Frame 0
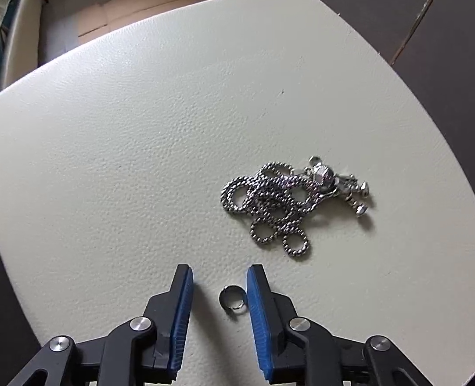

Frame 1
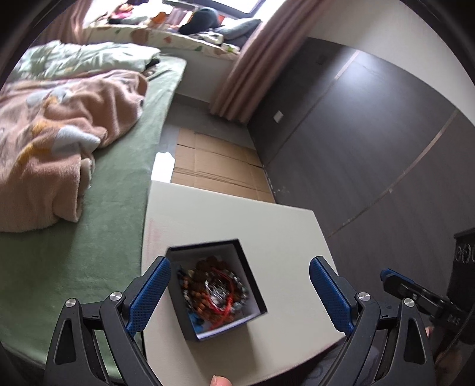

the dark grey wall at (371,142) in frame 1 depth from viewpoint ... 0.65 m
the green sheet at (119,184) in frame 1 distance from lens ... 0.27 m
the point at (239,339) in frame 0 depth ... 0.11 m
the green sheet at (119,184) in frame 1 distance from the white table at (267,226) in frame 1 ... 0.31 m
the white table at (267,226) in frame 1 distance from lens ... 0.39 m
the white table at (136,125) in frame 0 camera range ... 0.15 m
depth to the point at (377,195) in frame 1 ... 0.61 m
